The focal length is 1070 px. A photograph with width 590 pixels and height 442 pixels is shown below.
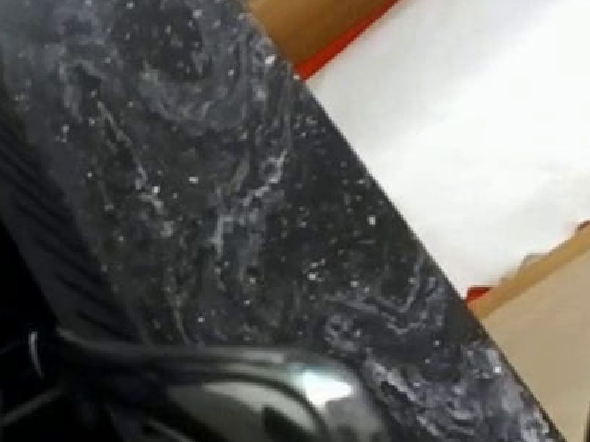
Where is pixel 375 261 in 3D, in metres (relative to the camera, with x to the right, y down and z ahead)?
(0.023, 0.012, 0.328)

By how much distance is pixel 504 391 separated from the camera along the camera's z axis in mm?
319

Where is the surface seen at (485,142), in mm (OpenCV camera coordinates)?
(76, -31, 475)

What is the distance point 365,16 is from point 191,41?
0.16 metres

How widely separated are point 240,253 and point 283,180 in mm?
26

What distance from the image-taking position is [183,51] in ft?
1.13

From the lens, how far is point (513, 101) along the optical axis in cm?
47.7

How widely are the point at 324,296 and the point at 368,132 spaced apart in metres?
0.16

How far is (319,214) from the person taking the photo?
33.2cm

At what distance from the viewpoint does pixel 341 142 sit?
33.6 cm

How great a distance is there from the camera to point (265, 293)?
0.33 metres

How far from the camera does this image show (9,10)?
35.2cm

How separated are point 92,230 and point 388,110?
0.596 ft

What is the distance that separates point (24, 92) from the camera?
34.7 cm

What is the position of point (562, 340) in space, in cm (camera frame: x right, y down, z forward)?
(10.9, 5.1, 47.3)

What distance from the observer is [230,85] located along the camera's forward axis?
34.2 centimetres
